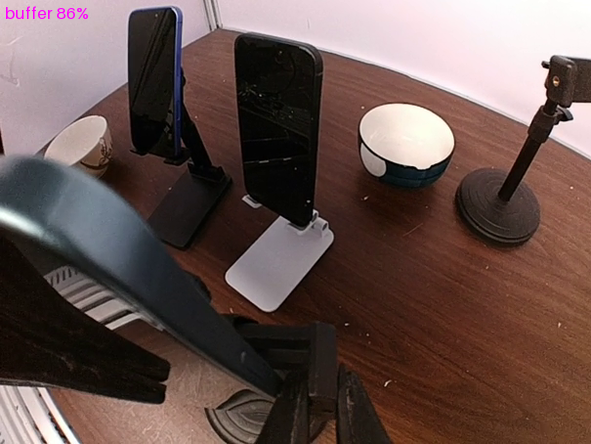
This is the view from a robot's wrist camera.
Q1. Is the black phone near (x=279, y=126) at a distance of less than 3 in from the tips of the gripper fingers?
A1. no

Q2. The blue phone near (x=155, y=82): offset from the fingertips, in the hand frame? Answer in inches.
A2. 6.1 in to the left / 3.3 in up / 9.1 in forward

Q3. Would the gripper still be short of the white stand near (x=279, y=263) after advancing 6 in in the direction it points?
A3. yes

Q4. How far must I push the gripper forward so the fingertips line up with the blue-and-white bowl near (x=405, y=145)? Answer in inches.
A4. 13.4 in

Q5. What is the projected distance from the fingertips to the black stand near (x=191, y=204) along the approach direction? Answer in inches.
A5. 11.3 in

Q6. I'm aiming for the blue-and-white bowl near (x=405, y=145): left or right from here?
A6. right

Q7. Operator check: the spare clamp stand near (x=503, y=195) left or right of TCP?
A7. right

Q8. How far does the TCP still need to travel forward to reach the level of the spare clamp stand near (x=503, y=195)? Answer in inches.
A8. 10.1 in

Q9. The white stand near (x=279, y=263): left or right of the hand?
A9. left

